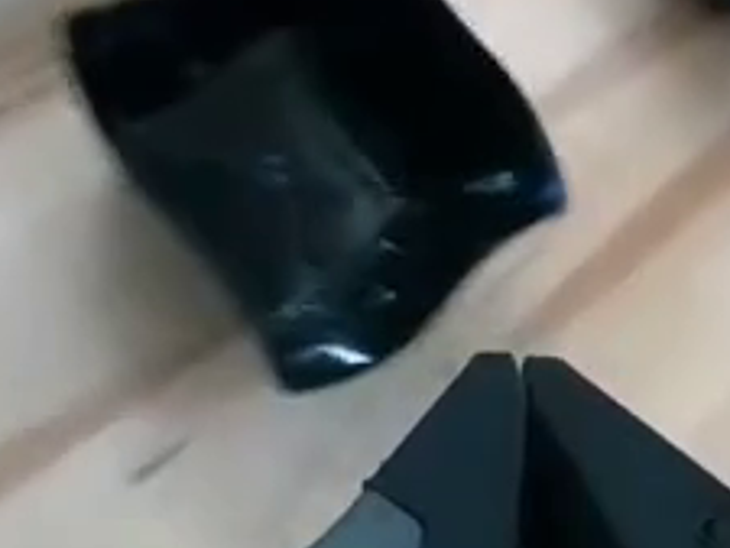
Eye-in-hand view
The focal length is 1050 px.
Relative to the camera, the surface at <199, 526> sits at a depth of two hundred nineteen millimetres.
Looking through the camera, the surface at <329, 406> is about two hundred thirty-seven millimetres away.
distance from the surface at <585, 150> to the surface at <329, 406> is roughly one hundred six millimetres
In the real scene, the surface at <199, 526> and the surface at <167, 157> are separated by seventy-nine millimetres, point to point.
